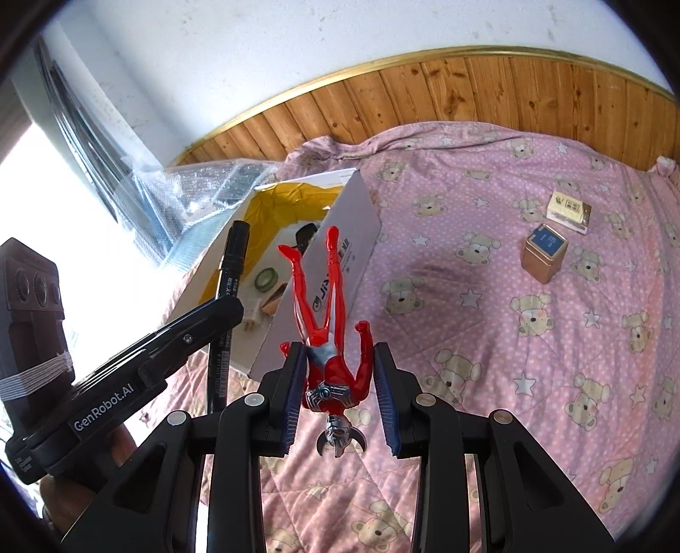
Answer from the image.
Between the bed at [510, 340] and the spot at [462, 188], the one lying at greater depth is the spot at [462, 188].
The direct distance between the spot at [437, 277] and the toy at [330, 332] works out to 10.1 in.
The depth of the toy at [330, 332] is 4.8 in.
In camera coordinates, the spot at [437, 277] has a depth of 13.2 in.
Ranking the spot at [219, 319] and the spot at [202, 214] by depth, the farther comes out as the spot at [202, 214].
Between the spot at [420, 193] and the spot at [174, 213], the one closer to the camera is the spot at [420, 193].
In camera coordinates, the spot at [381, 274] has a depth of 15.0 in.
